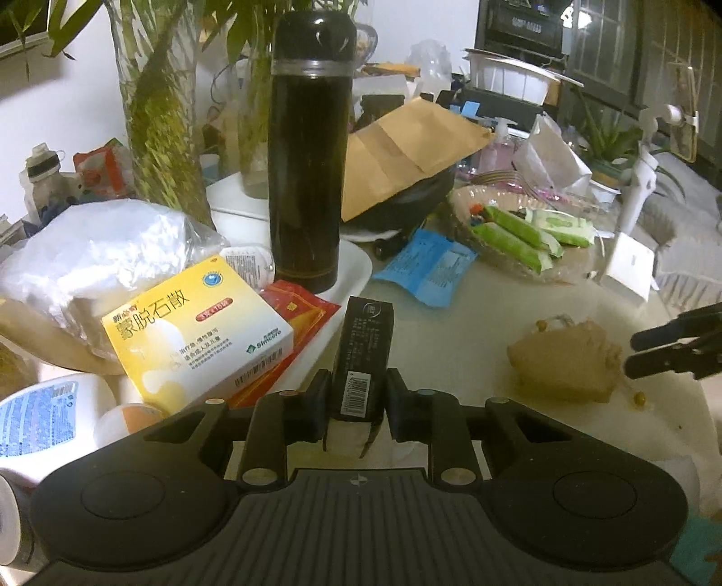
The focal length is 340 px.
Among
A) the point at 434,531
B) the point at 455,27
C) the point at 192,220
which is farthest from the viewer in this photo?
the point at 455,27

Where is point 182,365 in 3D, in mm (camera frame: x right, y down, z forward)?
(-110, 42, 185)

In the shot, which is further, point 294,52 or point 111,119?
point 111,119

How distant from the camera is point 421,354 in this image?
0.262m

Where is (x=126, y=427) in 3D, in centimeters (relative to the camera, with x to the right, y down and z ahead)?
(-11.2, 6.2, 12.4)

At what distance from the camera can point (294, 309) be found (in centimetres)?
27.1

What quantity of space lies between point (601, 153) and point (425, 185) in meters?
1.549

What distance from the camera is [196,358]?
7.54 inches

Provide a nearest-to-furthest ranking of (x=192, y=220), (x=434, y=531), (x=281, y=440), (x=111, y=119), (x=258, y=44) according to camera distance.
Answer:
(x=434, y=531) → (x=281, y=440) → (x=192, y=220) → (x=258, y=44) → (x=111, y=119)

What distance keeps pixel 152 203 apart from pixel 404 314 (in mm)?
249

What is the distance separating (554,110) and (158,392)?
1.459 m

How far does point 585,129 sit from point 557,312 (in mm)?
1591

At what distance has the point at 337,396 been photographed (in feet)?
0.386

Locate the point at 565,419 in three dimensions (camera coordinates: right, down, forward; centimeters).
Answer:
(16.5, 9.6, 21.5)

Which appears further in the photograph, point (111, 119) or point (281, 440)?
point (111, 119)

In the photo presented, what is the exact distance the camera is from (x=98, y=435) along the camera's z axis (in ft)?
0.401

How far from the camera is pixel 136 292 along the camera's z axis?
0.690 ft

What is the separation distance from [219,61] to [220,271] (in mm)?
929

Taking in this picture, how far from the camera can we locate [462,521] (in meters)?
0.046

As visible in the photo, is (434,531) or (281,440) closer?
(434,531)

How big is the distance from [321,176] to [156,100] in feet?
0.549

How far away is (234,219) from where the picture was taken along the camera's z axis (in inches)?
15.52

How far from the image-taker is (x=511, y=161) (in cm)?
59.1
